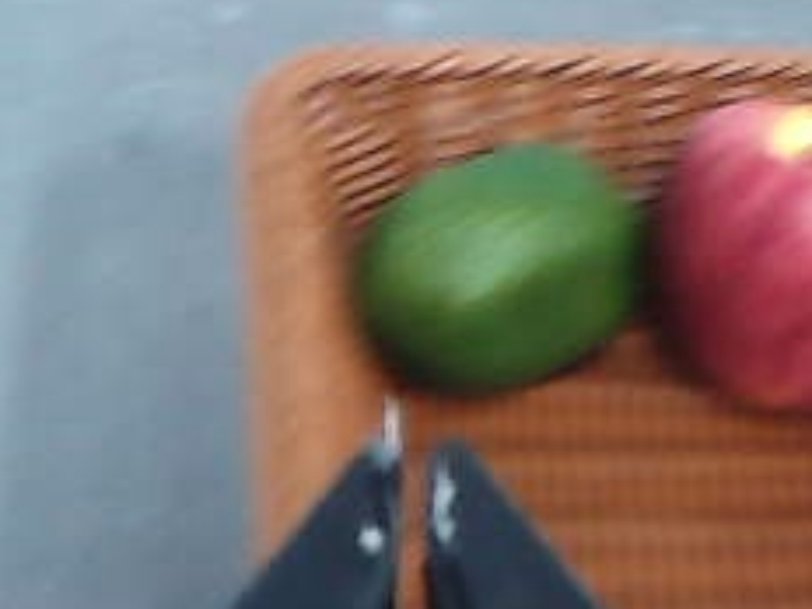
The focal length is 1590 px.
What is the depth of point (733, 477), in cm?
38.2
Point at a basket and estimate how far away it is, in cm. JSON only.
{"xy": [775, 551], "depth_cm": 36.5}
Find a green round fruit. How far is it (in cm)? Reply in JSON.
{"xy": [502, 264], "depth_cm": 36.7}
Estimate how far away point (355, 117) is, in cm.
42.6
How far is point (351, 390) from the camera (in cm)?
35.4
